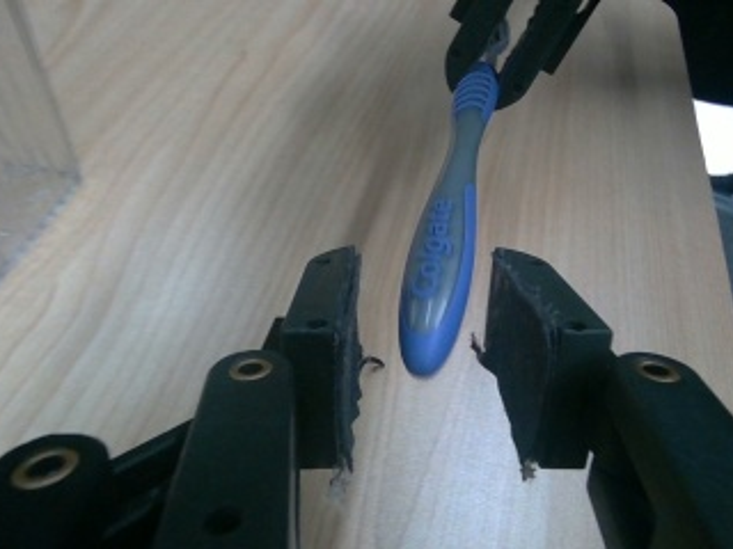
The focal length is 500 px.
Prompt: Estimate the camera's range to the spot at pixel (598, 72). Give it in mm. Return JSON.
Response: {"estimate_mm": 303}

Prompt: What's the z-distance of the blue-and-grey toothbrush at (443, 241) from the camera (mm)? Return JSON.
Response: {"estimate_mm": 97}

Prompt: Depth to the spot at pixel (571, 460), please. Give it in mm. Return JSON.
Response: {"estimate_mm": 79}

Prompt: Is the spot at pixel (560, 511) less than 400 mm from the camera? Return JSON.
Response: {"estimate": true}

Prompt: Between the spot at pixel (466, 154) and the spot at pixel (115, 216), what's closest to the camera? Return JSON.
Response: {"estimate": "spot at pixel (466, 154)"}

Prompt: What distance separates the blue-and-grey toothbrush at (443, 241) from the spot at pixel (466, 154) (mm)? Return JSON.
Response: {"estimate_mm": 35}

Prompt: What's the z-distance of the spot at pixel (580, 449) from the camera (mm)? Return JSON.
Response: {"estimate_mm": 78}

